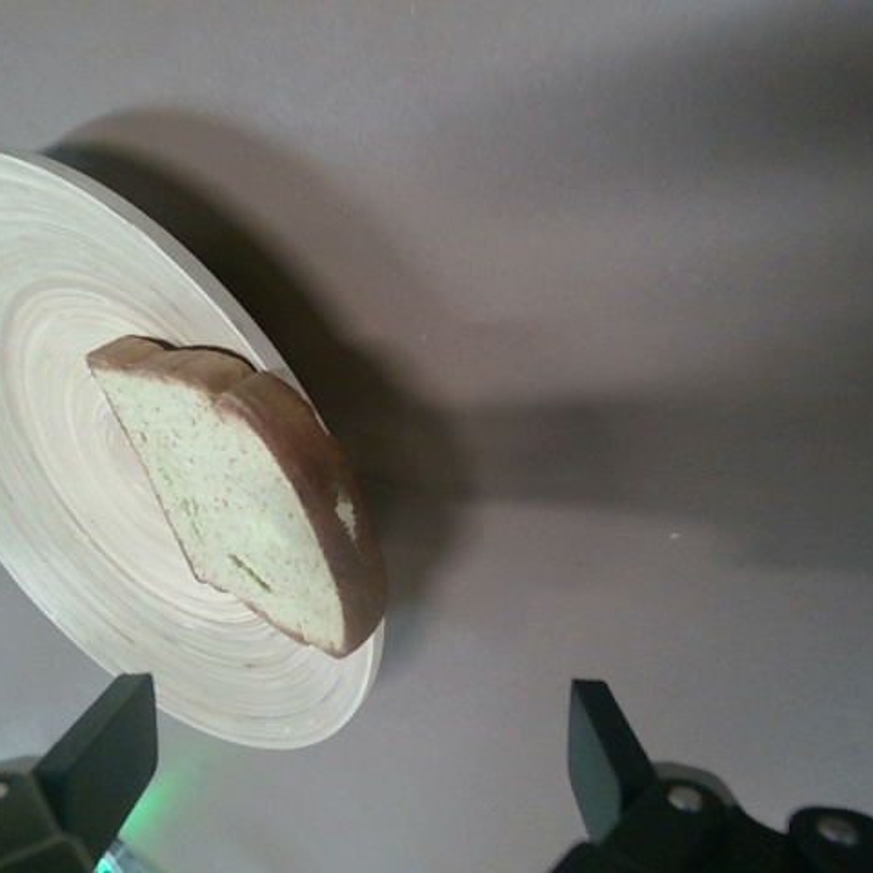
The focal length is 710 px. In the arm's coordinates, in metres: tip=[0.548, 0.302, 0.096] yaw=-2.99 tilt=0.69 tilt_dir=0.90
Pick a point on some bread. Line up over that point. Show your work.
Bread: pixel (255, 490)
Going straight down, the gripper lands at: (538, 473)
Gap right in the picture ≈ -0.071 m
Gap up in the picture ≈ 0.006 m (measured parallel to the ground, though from here the point appears below the landing spot)
Picture right, in the arm's axes = (cos(yaw), sin(yaw)) = (cos(-2.99), sin(-2.99)) = (-0.989, -0.151)
Picture up, in the arm's axes = (-sin(yaw), cos(yaw)) = (0.151, -0.989)
Move = gap right * picture right + gap up * picture up = -0.071 * (-0.989, -0.151) + 0.006 * (0.151, -0.989) = (0.071, 0.005) m
Goal = tip + move = (0.548, 0.302) + (0.071, 0.005) = (0.619, 0.307) m
Length of the move = sqrt(0.071^2 + 0.005^2) = 0.071 m
Already lined up (within 0.02 m)? 0.071 >= 0.02, so no
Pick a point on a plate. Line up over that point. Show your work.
Plate: pixel (13, 264)
Going straight down, the gripper lands at: (538, 473)
Gap right in the picture ≈ -0.232 m
Gap up in the picture ≈ 0.044 m
Picture right, in the arm's axes = (cos(yaw), sin(yaw)) = (cos(-2.99), sin(-2.99)) = (-0.989, -0.151)
Picture up, in the arm's axes = (-sin(yaw), cos(yaw)) = (0.151, -0.989)
Move = gap right * picture right + gap up * picture up = -0.232 * (-0.989, -0.151) + 0.044 * (0.151, -0.989) = (0.236, -0.008) m
Goal = tip + move = (0.548, 0.302) + (0.236, -0.008) = (0.784, 0.294) m
Length of the move = sqrt(0.236^2 + (-0.008)^2) = 0.236 m
Already lined up (within 0.02 m)? 0.236 >= 0.02, so no
